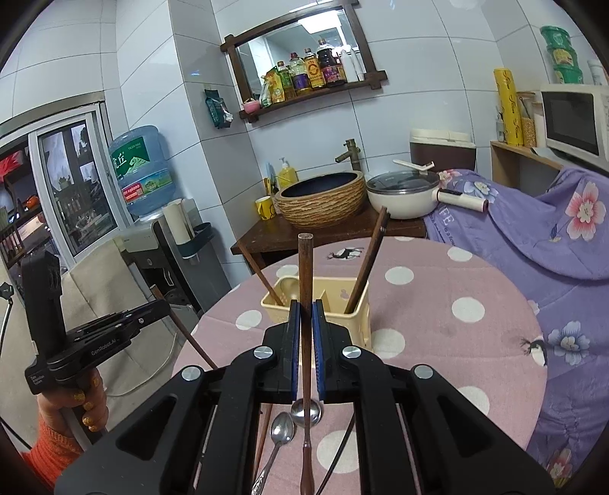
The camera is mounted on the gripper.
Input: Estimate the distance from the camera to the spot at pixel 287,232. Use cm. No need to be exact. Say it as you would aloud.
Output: Ninety-eight centimetres.
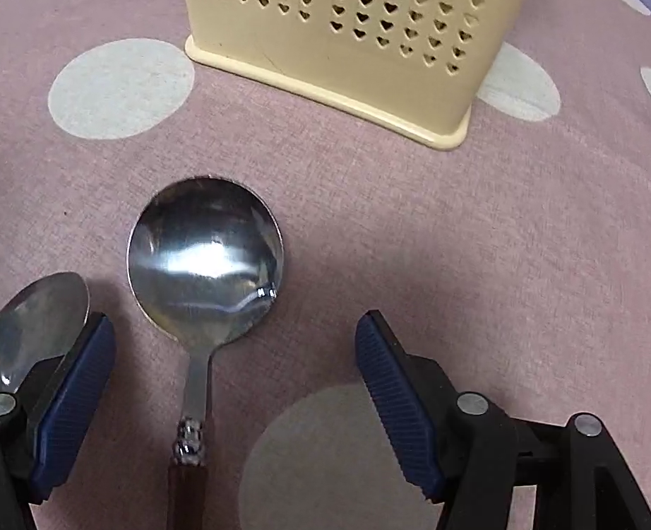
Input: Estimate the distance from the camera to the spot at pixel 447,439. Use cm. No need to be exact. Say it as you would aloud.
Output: Eight centimetres.
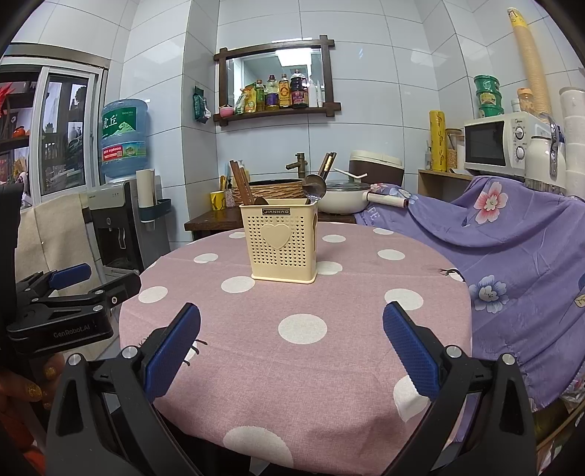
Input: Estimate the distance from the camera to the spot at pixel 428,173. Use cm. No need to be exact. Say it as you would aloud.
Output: One hundred twelve centimetres.
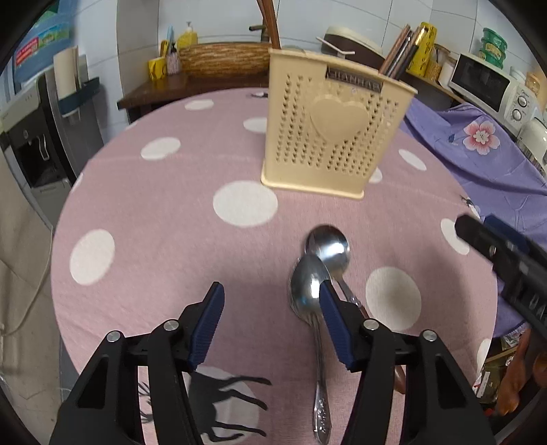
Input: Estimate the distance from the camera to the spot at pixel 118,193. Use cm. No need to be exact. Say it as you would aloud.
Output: Twenty-two centimetres.
